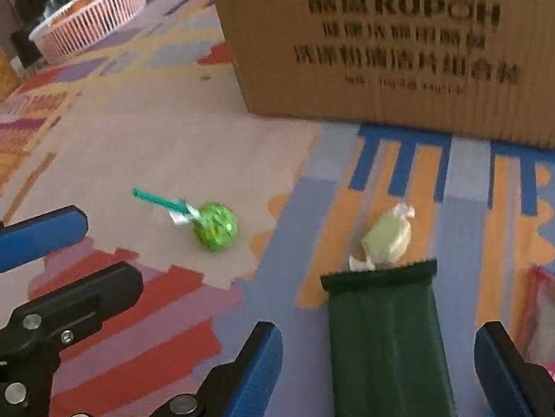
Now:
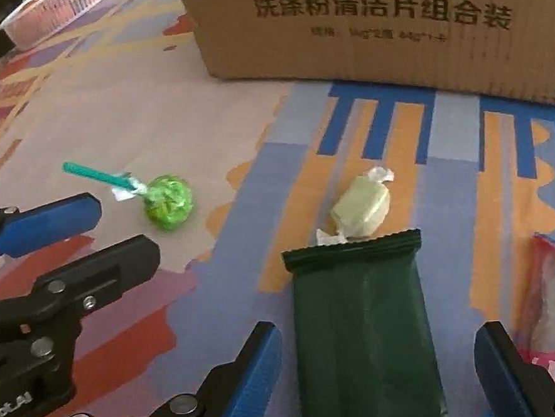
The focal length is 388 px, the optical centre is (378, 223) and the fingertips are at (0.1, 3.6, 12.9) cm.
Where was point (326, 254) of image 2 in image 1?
[357, 278]
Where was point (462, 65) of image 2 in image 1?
[476, 115]
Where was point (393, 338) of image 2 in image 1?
[411, 350]
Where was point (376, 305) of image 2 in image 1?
[398, 323]
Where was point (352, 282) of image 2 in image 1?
[378, 303]
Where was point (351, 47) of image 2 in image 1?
[379, 94]
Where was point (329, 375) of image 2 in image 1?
[359, 379]
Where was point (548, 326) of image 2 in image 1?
[540, 342]
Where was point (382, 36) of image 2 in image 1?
[407, 86]
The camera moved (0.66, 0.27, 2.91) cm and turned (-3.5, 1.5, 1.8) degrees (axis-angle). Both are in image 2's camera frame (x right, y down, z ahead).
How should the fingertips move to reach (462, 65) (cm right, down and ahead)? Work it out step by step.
Match in image 1: (476, 115)
Lens distortion: too large to triangulate
Depth ≈ 19.0 cm
Right of the camera ≈ 4.4 cm
Down from the camera ≈ -8.4 cm
From the fingertips = (right, down, depth) - fingertips = (4.4, -8.4, 19.0) - (0.1, 3.6, 12.9) = (4.3, -12.0, 6.1) cm
Between the fingers? no
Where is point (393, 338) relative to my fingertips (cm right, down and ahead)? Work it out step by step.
Match in image 1: (411, 350)
Lens distortion: too large to triangulate
Depth ≈ 12.6 cm
Right of the camera = (x - centre x) * depth / focal length = (393 - 378) * 12.6 / 388 = 0.5 cm
Down from the camera = (y - centre y) * depth / focal length = (338 - 223) * 12.6 / 388 = 3.7 cm
From the fingertips = (right, down, depth) - fingertips = (0.5, 3.7, 12.6) - (0.1, 3.6, 12.9) = (0.4, 0.1, -0.3) cm
Between the fingers? yes
